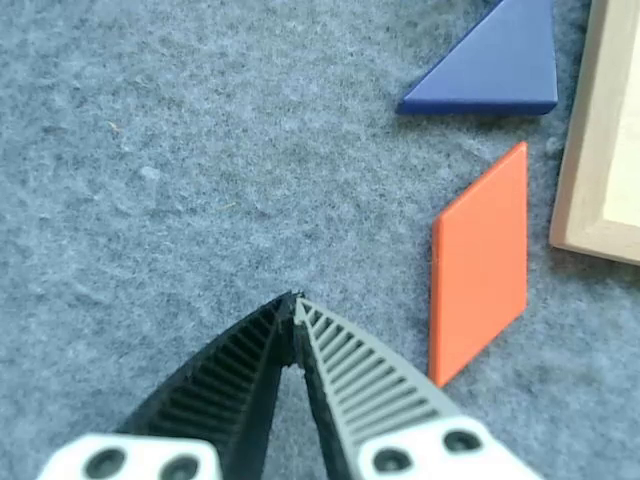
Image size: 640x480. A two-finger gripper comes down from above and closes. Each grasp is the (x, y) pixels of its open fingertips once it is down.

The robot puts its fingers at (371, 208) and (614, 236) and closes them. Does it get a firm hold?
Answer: No

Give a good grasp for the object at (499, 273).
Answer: [[416, 194], [540, 324]]

